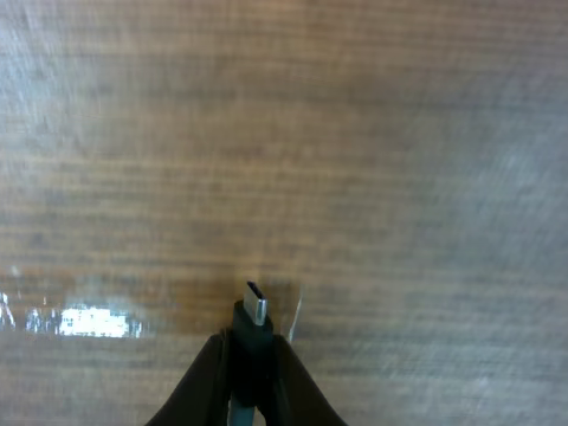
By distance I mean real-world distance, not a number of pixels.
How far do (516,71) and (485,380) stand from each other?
0.08m

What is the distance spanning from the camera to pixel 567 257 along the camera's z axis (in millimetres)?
100

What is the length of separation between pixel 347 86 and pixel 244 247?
42 mm

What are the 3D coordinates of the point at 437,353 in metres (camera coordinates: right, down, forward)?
(0.040, 0.037, 0.104)

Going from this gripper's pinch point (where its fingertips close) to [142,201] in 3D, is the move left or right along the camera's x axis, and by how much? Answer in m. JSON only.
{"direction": "left", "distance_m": 0.023}

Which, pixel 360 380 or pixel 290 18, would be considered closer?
pixel 290 18

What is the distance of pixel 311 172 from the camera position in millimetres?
87

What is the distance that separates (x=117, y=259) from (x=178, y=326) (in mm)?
22

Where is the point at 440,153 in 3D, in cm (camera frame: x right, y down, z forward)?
(3.5, -1.3, 8.9)

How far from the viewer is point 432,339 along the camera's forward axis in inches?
4.04

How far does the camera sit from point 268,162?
0.279ft

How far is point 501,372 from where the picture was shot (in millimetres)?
108

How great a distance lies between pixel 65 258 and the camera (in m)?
0.09

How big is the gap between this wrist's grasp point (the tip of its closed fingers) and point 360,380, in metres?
0.03

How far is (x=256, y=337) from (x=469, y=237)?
2.20 inches

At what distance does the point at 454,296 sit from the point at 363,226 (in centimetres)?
3.1

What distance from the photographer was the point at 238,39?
7.7 cm

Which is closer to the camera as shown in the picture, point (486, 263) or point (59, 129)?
point (59, 129)

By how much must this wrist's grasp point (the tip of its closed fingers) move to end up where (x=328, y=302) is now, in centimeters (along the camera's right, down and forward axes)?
(2.0, -1.3, 0.2)

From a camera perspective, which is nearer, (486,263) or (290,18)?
(290,18)

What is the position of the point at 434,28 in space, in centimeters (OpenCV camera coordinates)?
(3.1, -3.8, 8.2)

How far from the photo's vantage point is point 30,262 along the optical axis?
8.4cm

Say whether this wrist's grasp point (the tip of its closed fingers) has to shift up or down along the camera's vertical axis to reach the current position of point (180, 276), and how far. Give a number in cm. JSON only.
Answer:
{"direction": "up", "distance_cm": 2.0}

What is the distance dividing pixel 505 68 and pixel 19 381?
13.7cm

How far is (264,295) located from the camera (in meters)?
0.09
